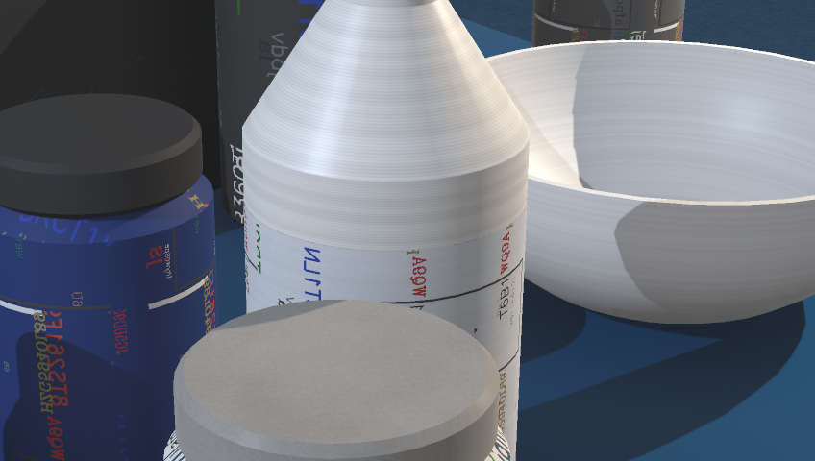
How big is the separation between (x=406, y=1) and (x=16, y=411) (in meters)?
0.17

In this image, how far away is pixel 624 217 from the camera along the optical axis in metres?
0.49

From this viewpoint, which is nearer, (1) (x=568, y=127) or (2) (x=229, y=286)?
(2) (x=229, y=286)

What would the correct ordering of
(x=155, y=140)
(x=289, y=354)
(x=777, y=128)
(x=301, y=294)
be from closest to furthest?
(x=289, y=354), (x=301, y=294), (x=155, y=140), (x=777, y=128)

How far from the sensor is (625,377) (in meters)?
0.52

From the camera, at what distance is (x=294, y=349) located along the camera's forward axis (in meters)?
0.33

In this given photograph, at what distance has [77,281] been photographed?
420mm

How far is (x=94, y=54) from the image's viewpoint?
0.59 m

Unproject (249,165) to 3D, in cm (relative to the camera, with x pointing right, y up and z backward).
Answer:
(-3.7, 1.5, -37.8)

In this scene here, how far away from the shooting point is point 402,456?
0.30 m

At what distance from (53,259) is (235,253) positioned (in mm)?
192

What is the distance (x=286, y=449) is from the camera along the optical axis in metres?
0.29

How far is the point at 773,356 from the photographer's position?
0.54 meters

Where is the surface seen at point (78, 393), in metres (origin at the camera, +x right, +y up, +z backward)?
(-0.088, -0.043, -0.433)

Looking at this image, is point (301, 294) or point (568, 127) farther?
point (568, 127)

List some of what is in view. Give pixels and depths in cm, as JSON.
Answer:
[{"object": "jar", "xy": [100, 274], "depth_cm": 42.0}]

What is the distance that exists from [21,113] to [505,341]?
0.15 meters

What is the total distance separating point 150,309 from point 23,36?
0.17 meters
